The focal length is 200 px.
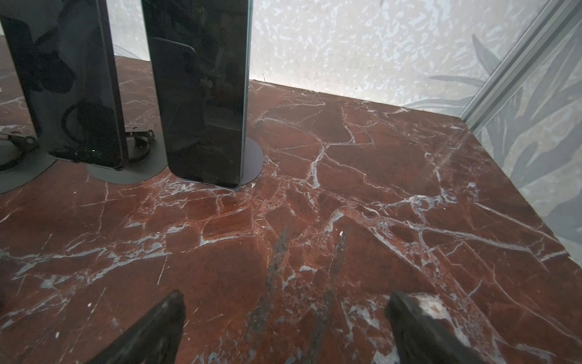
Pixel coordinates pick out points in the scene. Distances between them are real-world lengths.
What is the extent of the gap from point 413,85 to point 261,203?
383mm

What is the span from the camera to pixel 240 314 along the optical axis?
14.7 cm

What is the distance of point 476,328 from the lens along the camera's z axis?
0.16 m

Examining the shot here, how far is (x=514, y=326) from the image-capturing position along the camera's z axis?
0.16 metres

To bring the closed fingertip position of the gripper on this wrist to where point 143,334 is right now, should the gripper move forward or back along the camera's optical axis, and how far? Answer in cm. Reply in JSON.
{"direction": "back", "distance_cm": 2.5}

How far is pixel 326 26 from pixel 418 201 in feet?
1.00

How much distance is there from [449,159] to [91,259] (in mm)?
423

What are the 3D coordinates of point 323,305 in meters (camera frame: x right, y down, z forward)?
(0.030, 0.087, 0.156)

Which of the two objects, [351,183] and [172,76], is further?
[351,183]

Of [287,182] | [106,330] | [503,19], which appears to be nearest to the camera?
[106,330]

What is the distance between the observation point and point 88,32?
0.14 metres

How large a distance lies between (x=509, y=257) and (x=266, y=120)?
1.026ft

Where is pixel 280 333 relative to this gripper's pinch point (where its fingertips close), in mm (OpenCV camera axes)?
(-1, 47, 48)

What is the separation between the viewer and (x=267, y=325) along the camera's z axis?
0.472 feet

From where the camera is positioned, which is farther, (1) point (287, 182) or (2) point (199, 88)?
(1) point (287, 182)

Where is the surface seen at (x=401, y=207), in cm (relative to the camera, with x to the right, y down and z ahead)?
(13.2, 2.5, 22.9)

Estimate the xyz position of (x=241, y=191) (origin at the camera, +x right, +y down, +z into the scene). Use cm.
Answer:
(-4.5, 0.8, 21.7)

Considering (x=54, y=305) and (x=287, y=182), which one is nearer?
(x=54, y=305)

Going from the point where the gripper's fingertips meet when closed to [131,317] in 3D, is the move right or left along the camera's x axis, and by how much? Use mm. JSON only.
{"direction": "left", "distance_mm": 102}

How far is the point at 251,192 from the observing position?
8.58 inches

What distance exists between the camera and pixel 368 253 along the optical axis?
0.19m

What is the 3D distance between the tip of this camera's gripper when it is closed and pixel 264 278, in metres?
0.07

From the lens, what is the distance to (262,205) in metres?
0.21

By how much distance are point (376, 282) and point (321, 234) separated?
5.7 cm

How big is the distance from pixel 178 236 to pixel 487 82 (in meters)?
0.54

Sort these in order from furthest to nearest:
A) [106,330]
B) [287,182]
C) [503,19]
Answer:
[503,19]
[287,182]
[106,330]

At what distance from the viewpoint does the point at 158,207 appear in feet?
0.64
